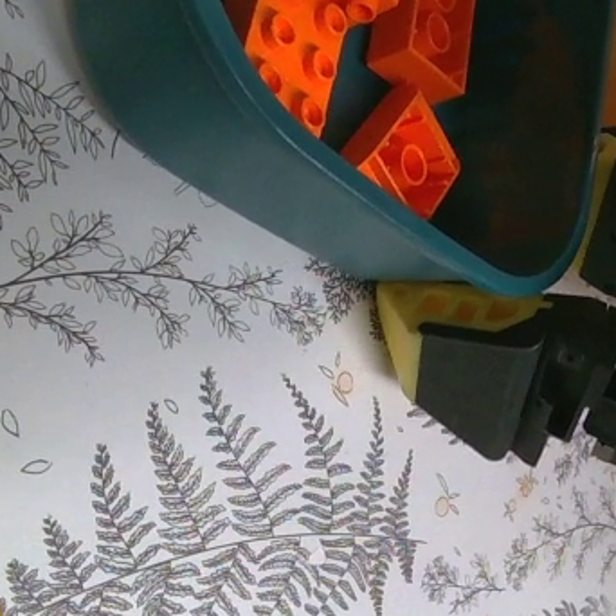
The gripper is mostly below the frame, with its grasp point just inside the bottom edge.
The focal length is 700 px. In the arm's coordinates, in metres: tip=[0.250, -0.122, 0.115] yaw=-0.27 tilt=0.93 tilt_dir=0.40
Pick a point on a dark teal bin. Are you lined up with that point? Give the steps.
Dark teal bin: at (175, 81)
Spot straight below the gripper: (36, 526)
Gap right in the picture ≈ 0.007 m
Gap up in the picture ≈ 0.093 m
Picture right, in the arm's axes = (cos(yaw), sin(yaw)) = (cos(-0.27), sin(-0.27)) = (0.964, -0.267)
Picture up, in the arm's axes = (-sin(yaw), cos(yaw)) = (0.267, 0.964)
Move = gap right × picture right + gap up × picture up = 0.007 × (0.964, -0.267) + 0.093 × (0.267, 0.964) = (0.032, 0.088) m
New position = tip + move = (0.250, -0.122) + (0.032, 0.088) = (0.282, -0.034) m
Length of the move = √(0.032² + 0.088²) = 0.094 m
Lined up (within 0.02 m)? 0.094 ≥ 0.02, so no
